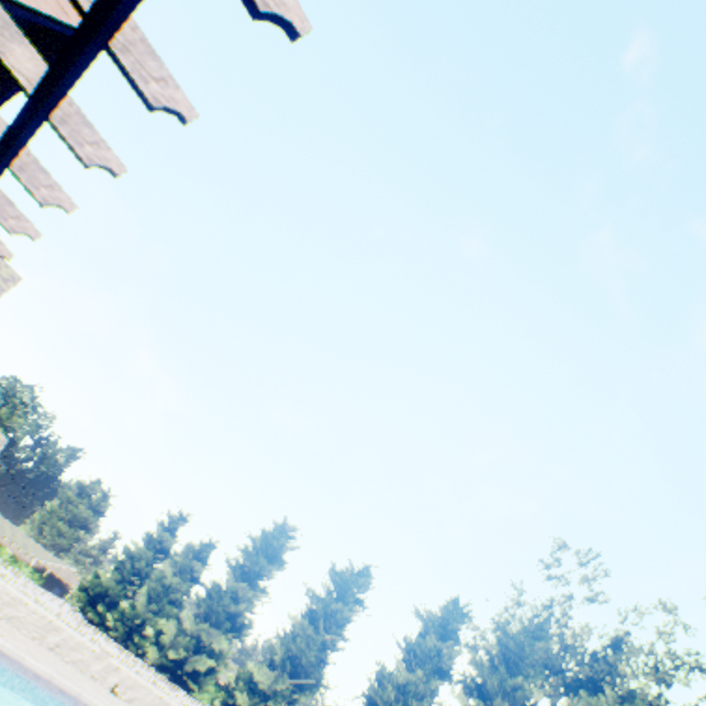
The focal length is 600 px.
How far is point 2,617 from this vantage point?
1758 centimetres

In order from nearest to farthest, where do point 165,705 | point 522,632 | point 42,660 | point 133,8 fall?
point 133,8 < point 42,660 < point 165,705 < point 522,632

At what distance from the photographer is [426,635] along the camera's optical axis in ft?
91.3

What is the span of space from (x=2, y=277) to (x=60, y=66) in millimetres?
31488

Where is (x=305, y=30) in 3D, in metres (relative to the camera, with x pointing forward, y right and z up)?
(2.10, -0.13, 1.00)

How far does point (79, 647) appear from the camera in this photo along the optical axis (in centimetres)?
1870

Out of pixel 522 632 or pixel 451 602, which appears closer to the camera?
pixel 522 632

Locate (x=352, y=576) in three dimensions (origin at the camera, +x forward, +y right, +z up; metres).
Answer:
(32.93, 0.08, -13.00)

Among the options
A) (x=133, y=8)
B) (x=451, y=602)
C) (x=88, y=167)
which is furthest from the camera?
(x=451, y=602)

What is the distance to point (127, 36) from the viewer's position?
8.45 ft

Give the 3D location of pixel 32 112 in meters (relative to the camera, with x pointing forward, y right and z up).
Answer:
(2.86, -1.35, 0.99)

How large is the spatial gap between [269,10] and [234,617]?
137ft

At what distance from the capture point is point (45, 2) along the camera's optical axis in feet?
43.4

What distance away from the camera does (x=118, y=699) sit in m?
18.6

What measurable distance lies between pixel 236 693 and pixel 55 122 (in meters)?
33.1

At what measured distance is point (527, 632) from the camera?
25360 millimetres

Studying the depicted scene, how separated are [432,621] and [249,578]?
15.7 m

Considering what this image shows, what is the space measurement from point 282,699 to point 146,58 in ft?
106

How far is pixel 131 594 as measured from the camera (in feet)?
158

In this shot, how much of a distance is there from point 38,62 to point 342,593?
33.5 meters

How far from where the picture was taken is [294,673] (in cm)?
3048

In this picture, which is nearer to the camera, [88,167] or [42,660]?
[88,167]

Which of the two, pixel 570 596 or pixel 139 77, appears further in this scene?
pixel 570 596
